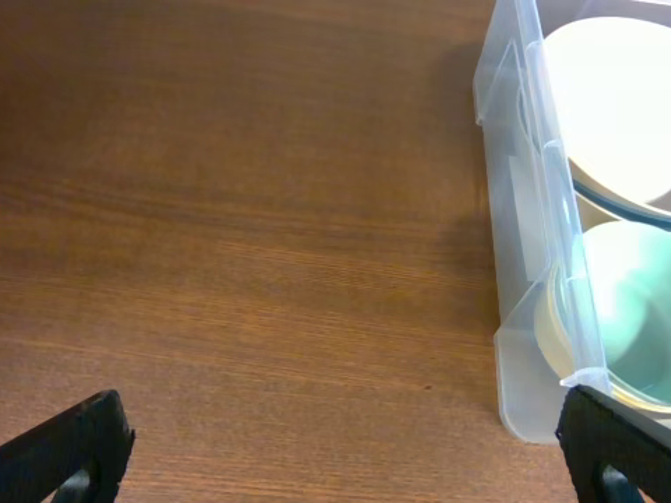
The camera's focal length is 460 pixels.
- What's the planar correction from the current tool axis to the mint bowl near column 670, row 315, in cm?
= 22.4 right / 10.4 down
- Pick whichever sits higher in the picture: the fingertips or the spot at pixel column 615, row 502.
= the fingertips
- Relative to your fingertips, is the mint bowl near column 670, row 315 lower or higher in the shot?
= higher
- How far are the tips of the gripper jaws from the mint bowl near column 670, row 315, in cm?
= 31.2
